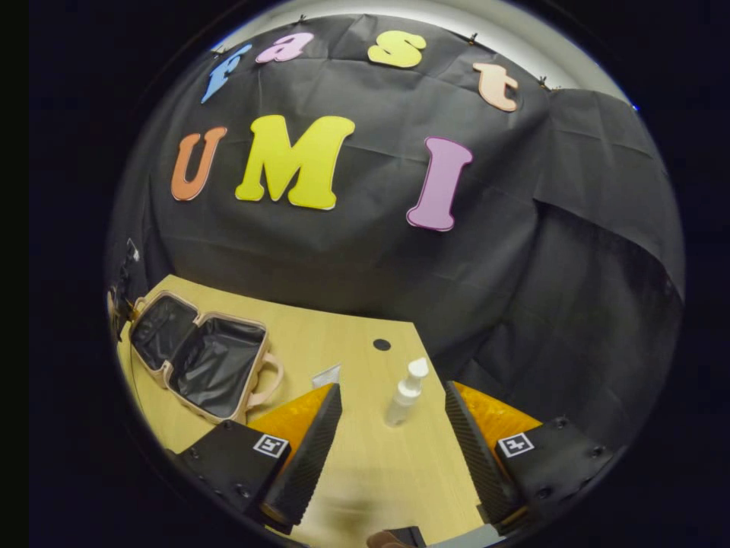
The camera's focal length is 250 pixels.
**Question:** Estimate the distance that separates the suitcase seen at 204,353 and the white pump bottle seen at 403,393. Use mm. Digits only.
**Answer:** 464

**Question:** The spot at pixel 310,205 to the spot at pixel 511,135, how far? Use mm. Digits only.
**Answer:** 697

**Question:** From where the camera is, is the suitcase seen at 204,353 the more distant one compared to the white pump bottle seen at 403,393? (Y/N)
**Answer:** Y

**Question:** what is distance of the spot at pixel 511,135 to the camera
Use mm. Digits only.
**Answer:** 601

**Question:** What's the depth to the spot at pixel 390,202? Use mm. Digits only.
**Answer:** 690

